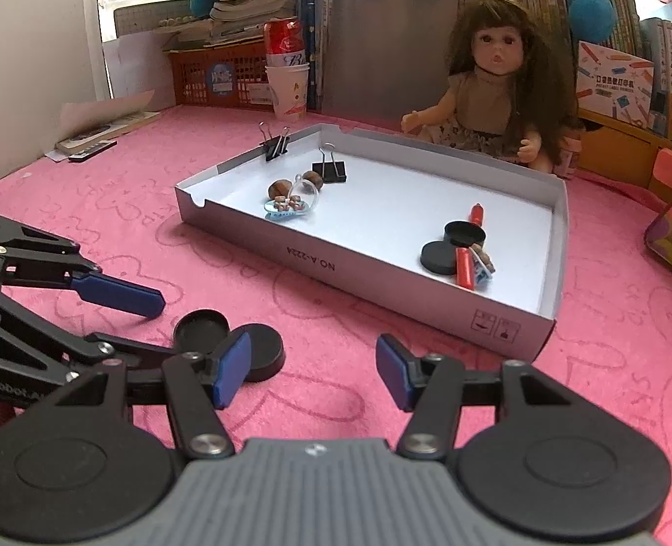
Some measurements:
Q: Which is the more faraway one, the spot at (204, 405) or the spot at (273, 35)?
A: the spot at (273, 35)
Q: Tell me the distance from the viewpoint to the spot at (44, 115). (Unit: cm) No need to be exact.
A: 53 centimeters
Q: How far back from the lens is the spot at (528, 152)? (Unit: cm) No need to be exact.
A: 34 centimeters
